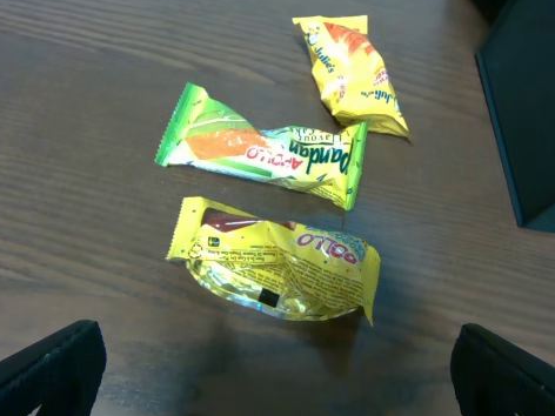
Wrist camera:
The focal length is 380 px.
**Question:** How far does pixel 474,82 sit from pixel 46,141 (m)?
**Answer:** ~0.325 m

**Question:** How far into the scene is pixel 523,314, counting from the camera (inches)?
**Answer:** ~8.3 in

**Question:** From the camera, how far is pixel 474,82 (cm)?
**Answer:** ~31.5 cm

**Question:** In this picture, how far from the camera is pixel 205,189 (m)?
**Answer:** ~0.232 m

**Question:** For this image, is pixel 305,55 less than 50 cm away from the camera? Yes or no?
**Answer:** yes

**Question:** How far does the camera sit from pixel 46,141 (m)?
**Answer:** ~0.239 m

